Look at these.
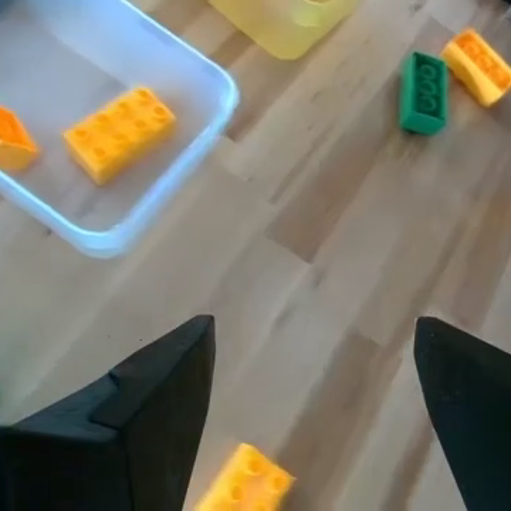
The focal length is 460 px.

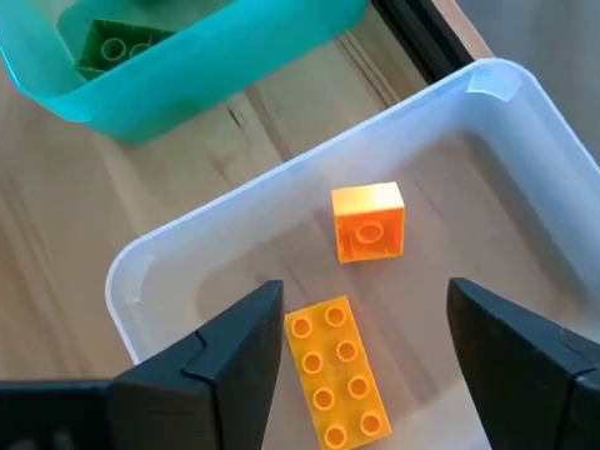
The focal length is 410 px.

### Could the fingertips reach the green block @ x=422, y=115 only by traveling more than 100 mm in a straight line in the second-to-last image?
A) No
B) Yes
B) Yes

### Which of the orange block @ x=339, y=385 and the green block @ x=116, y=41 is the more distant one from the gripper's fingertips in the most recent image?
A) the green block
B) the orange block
A) the green block

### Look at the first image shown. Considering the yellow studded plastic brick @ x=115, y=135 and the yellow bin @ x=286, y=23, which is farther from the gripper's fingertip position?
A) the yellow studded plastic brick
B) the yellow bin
B) the yellow bin

